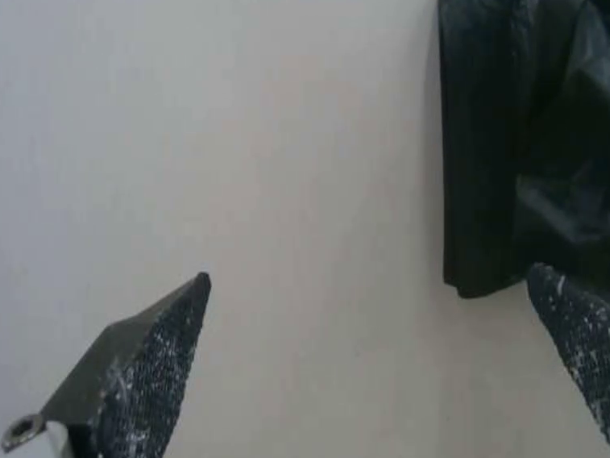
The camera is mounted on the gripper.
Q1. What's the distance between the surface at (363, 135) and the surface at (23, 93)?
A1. 12.1 inches

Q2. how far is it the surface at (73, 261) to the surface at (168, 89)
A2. 6.4 inches

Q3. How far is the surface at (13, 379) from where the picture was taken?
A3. 17.7 inches

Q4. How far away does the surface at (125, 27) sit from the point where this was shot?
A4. 14.0 inches

